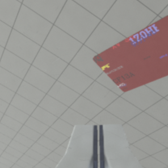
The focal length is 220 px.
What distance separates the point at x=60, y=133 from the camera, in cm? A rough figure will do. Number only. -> 34
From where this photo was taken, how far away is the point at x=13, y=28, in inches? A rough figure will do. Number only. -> 9
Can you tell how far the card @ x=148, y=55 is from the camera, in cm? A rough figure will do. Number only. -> 20
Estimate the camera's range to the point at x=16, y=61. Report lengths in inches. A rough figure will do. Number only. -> 10
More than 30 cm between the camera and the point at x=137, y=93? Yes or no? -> no
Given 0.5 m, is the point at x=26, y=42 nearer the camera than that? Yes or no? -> yes
